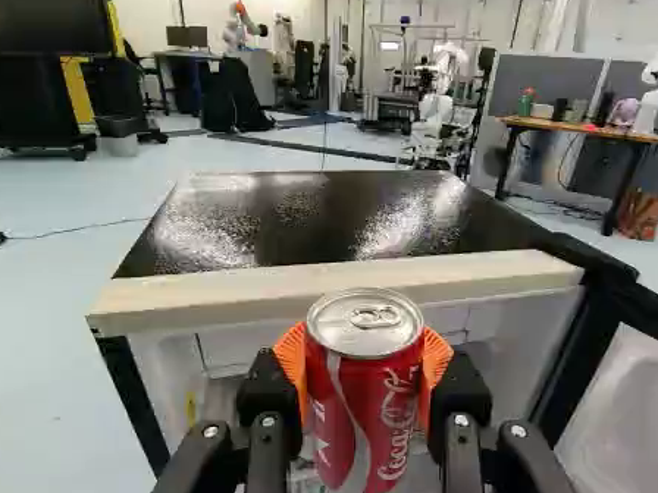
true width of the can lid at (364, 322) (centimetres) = 5
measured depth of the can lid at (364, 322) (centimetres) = 16
